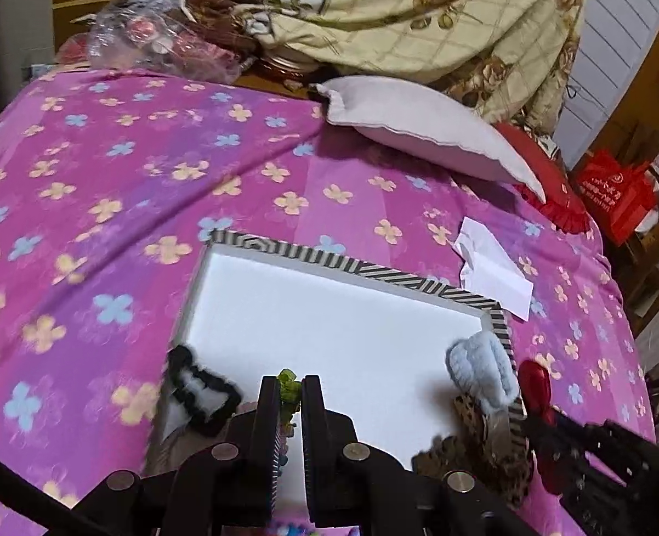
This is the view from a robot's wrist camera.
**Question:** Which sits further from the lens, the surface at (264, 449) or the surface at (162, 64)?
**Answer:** surface at (162, 64)

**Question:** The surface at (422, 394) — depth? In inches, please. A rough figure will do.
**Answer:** 12

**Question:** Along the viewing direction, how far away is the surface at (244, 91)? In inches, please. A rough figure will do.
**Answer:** 23

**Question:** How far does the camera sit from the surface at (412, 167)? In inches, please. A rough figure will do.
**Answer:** 22

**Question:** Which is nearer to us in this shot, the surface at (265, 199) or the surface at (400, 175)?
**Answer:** surface at (265, 199)

